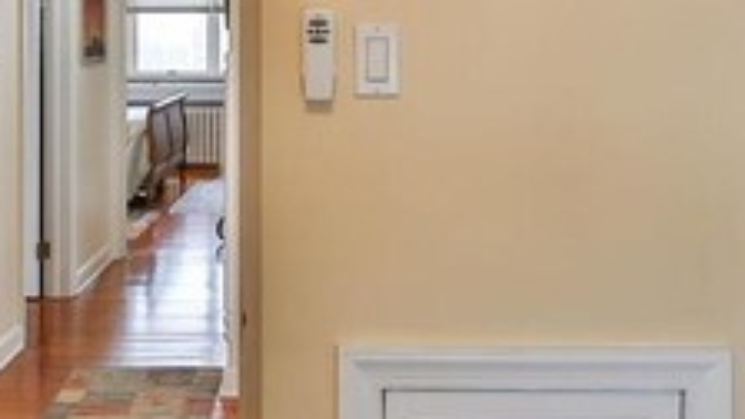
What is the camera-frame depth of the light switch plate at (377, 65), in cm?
163.4
